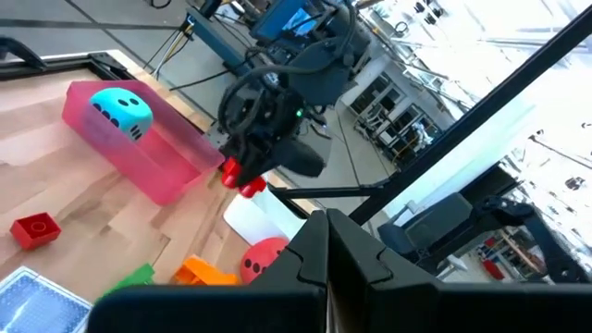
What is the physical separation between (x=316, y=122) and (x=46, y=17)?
2.357 metres

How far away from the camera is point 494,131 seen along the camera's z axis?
139.19 inches

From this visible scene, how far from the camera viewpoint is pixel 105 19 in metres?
2.874

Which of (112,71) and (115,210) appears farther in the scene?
(112,71)

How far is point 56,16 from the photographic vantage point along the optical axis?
2381mm

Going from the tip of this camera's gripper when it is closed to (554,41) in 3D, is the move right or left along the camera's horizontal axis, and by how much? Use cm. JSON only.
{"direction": "right", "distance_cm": 49.2}

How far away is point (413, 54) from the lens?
472.7 centimetres

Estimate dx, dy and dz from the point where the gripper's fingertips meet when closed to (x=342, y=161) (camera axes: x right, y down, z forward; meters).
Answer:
(0.639, -0.136, 4.304)

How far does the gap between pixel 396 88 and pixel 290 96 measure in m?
4.992

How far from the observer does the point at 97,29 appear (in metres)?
2.683

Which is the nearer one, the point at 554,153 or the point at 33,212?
the point at 33,212

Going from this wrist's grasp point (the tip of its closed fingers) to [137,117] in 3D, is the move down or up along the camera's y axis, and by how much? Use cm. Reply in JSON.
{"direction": "up", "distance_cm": 10.9}

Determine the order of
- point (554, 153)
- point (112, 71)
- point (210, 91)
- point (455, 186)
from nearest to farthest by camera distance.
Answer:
point (112, 71)
point (210, 91)
point (455, 186)
point (554, 153)

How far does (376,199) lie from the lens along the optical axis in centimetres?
77.0

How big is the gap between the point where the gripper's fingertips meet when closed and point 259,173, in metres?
0.321

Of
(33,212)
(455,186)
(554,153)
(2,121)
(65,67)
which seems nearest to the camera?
(33,212)

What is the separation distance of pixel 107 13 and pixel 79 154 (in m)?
3.364

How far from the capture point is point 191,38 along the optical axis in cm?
123.6

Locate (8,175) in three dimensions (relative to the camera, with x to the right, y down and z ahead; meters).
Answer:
(-0.373, 0.008, 0.382)

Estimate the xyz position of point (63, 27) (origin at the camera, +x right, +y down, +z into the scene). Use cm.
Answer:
(-185.1, -111.9, 233.3)

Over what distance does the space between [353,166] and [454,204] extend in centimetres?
194.0

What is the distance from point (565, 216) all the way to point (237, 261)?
5.080 meters

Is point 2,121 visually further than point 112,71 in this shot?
No

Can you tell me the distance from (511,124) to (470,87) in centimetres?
139.0

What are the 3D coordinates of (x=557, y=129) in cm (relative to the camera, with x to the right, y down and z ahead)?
(342.3, -52.1, 391.9)

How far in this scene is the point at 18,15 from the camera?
2071mm

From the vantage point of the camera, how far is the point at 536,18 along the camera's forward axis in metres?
3.785
